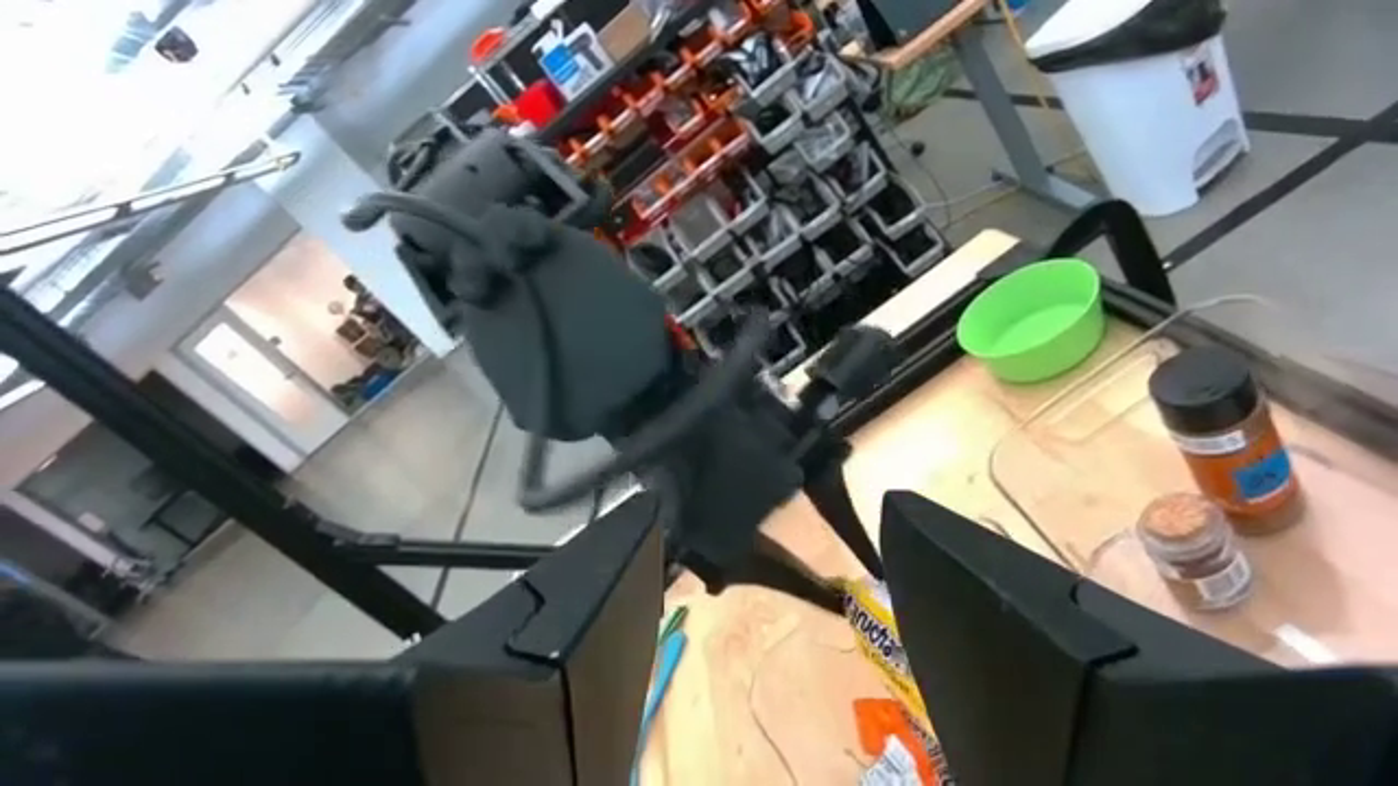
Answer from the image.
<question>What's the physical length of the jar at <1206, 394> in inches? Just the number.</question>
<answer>4.5</answer>
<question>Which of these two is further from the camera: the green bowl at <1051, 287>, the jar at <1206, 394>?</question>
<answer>green bowl</answer>
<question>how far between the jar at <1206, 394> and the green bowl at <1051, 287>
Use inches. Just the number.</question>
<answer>11.2</answer>
